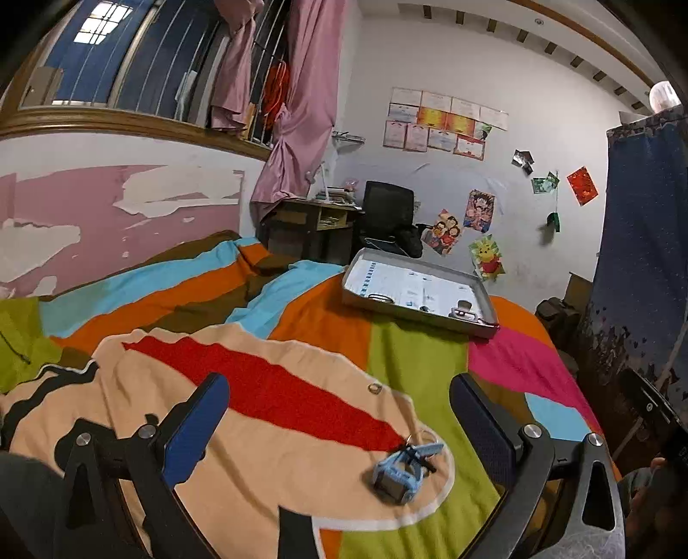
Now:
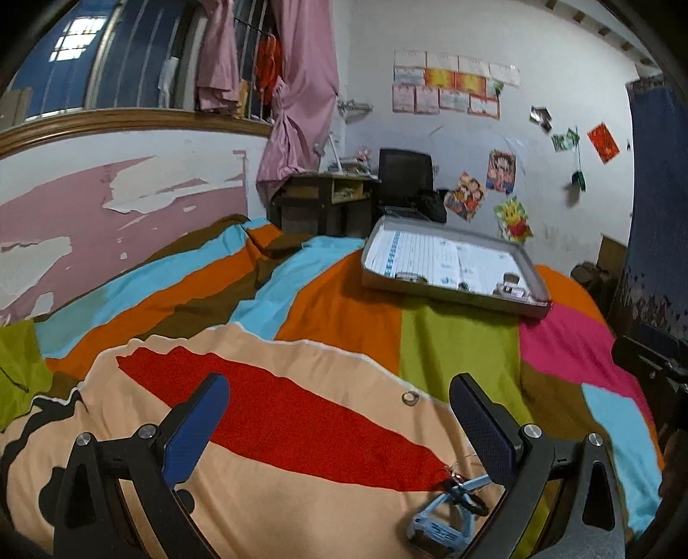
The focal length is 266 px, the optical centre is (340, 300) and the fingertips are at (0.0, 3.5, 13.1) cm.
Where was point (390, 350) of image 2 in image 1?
[361, 353]
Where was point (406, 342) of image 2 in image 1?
[374, 348]
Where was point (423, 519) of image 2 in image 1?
[383, 464]
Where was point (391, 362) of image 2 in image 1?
[361, 362]
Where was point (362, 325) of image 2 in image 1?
[339, 333]
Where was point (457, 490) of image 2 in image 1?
[410, 451]
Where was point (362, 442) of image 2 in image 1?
[338, 415]
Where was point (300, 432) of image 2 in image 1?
[290, 403]
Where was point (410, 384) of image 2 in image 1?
[375, 378]
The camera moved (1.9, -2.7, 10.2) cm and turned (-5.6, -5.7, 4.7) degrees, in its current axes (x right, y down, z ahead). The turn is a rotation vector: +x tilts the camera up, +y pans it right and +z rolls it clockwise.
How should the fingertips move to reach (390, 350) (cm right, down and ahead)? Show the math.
In image 1: (361, 353)
Lens distortion: small
Without the rotation = (361, 353) rotated by (5.6, 5.7, -4.7) degrees = (391, 324)
Parallax in y = 324 - 350 = -26 px
Pixels from centre = 324 - 300 = 24 px
Depth = (focal length * move down - pixels from centre * move ahead) / parallax = (266 * (-2.7) - 24 * 10.2) / (-26) = (-718.2 - 244.8) / (-26) = -963 / (-26) = 37.0 cm
Right of the camera ~ 7.2 cm
Down from the camera ~ 7.2 cm
From the fingertips = (right, down, depth) - fingertips = (7.2, 7.2, 37.0) - (0.0, 3.5, 13.1) = (7.2, 3.7, 23.9) cm
Between the fingers? no
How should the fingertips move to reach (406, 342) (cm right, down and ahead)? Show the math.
In image 1: (374, 348)
Lens distortion: small
Without the rotation = (374, 348) rotated by (5.6, 5.7, -4.7) degrees = (404, 318)
Parallax in y = 318 - 342 = -24 px
Pixels from centre = 318 - 300 = 18 px
Depth = (focal length * move down - pixels from centre * move ahead) / parallax = (266 * (-2.7) - 18 * 10.2) / (-24) = (-718.2 - 183.6) / (-24) = -901.8 / (-24) = 37.6 cm
Right of the camera ~ 9.8 cm
Down from the camera ~ 6.1 cm
From the fingertips = (right, down, depth) - fingertips = (9.8, 6.1, 37.6) - (0.0, 3.5, 13.1) = (9.8, 2.6, 24.5) cm
Between the fingers? no
